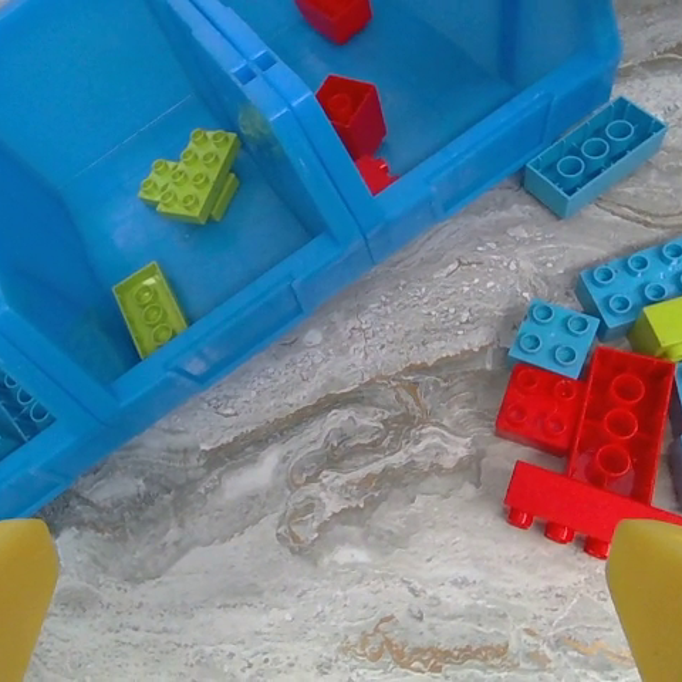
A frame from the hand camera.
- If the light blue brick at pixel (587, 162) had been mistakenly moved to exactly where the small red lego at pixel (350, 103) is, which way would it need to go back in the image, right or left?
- Right
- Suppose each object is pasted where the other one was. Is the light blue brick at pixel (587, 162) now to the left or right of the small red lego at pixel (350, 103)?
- Left
